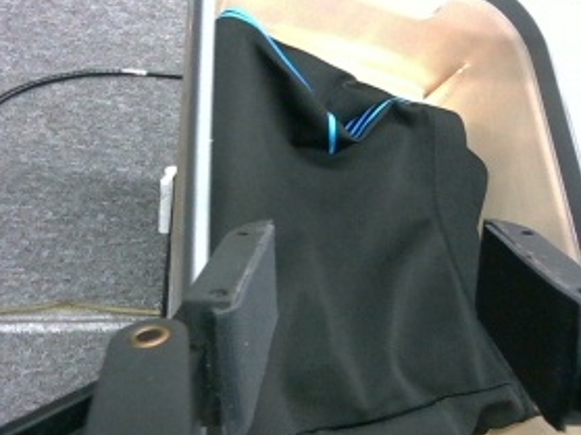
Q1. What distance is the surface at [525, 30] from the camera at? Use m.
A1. 0.250 m

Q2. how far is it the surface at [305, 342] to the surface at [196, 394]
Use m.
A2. 0.127 m

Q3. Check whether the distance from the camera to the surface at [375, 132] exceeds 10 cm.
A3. yes

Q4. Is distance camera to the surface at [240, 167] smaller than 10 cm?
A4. no

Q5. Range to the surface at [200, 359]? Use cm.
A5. 6.9 cm

